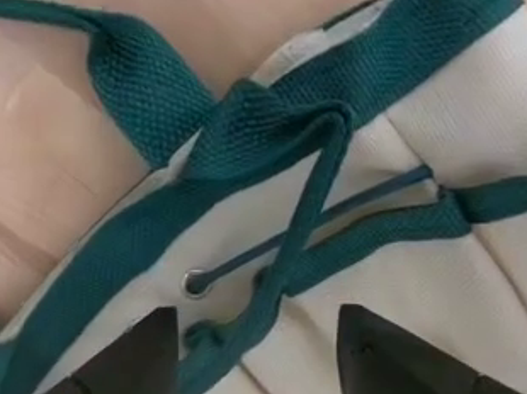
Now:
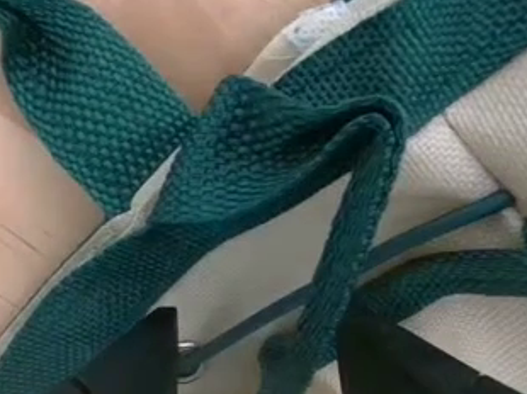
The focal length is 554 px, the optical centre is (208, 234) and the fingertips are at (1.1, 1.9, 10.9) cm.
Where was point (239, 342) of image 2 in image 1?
[237, 269]
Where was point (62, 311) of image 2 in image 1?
[109, 241]
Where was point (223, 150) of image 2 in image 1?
[234, 130]
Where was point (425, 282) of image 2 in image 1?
[371, 233]
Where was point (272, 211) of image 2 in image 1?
[265, 174]
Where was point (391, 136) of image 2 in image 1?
[344, 128]
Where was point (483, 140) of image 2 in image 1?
[411, 130]
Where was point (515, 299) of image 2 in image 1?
[432, 242]
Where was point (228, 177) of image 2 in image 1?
[236, 149]
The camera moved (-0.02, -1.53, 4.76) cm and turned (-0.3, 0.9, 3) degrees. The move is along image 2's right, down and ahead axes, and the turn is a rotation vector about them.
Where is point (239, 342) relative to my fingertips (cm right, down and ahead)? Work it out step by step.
In image 1: (237, 269)
Lens distortion: small
With the camera's turn undone = (237, 269) rotated by (0.3, -0.9, -3) degrees = (230, 265)
Shift in y = 265 - 342 = -77 px
Pixels from centre = 265 - 234 = 31 px
Depth = (focal length * move down - pixels from centre * move ahead) / shift = (554 * (-1.53) - 31 * 4.76) / (-77) = (-847.62 - 147.56) / (-77) = -995.18 / (-77) = 12.9 cm
Right of the camera = (x - centre x) * depth / focal length = (239 - 208) * 12.9 / 554 = 0.7 cm
Down from the camera = (y - centre y) * depth / focal length = (342 - 234) * 12.9 / 554 = 2.5 cm
Offset = (right, down, depth) - fingertips = (0.7, 2.5, 12.9) - (1.1, 1.9, 10.9) = (-0.4, 0.6, 2.0) cm
Would the fingertips close on that exact spot? no
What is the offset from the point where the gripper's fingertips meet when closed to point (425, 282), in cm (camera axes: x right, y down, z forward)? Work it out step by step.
In image 1: (371, 233)
Lens distortion: small
With the camera's turn undone = (371, 233) rotated by (0.3, -0.9, -3) degrees = (361, 222)
Shift in x = 361 - 425 = -64 px
Pixels from centre = 361 - 208 = 153 px
Depth = (focal length * move right - pixels from centre * move ahead) / shift = (554 * (-0.02) - 153 * 4.76) / (-64) = (-11.08 - 728.28) / (-64) = -739.36 / (-64) = 11.6 cm
Right of the camera = (x - centre x) * depth / focal length = (425 - 208) * 11.6 / 554 = 4.5 cm
Down from the camera = (y - centre y) * depth / focal length = (282 - 234) * 11.6 / 554 = 1.0 cm
Offset = (right, down, depth) - fingertips = (4.5, 1.0, 11.6) - (1.1, 1.9, 10.9) = (3.4, -0.9, 0.7) cm
Would the fingertips close on that exact spot? maybe
